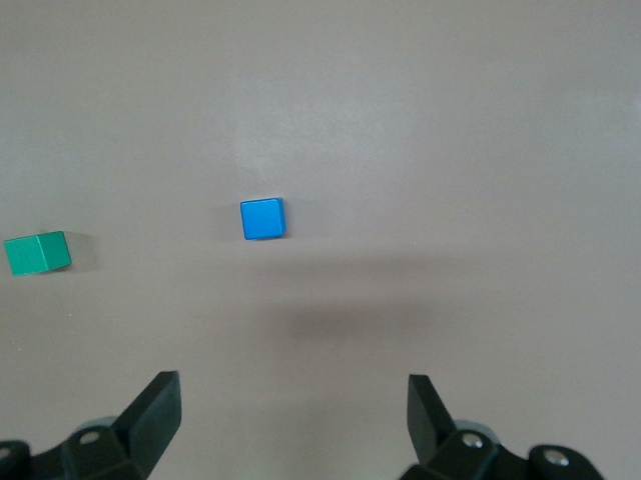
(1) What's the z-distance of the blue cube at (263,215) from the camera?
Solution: 50.3cm
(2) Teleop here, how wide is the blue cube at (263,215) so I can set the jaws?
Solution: 5.5cm
